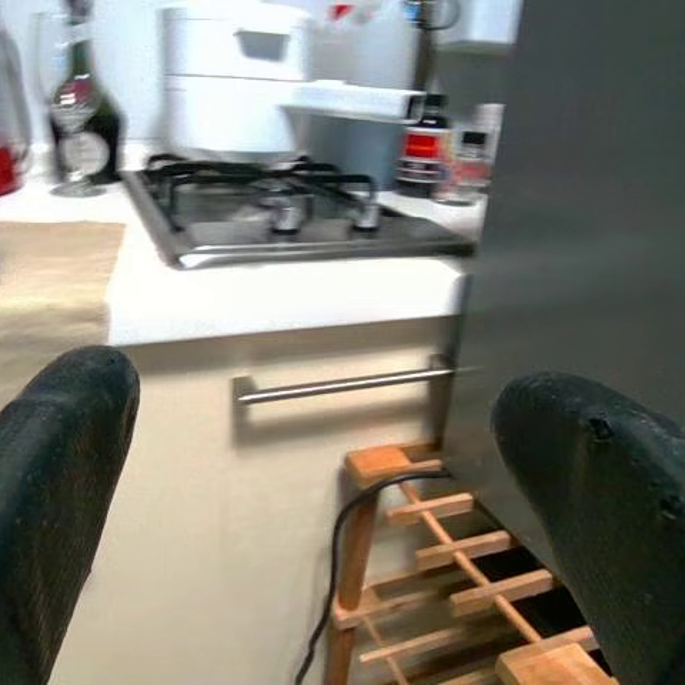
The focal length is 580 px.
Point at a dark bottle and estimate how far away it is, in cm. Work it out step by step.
Location: (423, 163)
Endpoints: (418, 196), (433, 94)
Size in the image = √((433 - 418)² + (196 - 94)²) = 103 px
Real size ≈ 14.1 cm
Depth = focal length × real size / size in the image = 580 × 14.1 / 103 = 79.4 cm
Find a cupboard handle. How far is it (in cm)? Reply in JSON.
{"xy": [247, 396], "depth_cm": 42.6}
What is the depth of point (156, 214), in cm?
55.4
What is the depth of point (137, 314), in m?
0.379
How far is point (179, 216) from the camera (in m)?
0.535
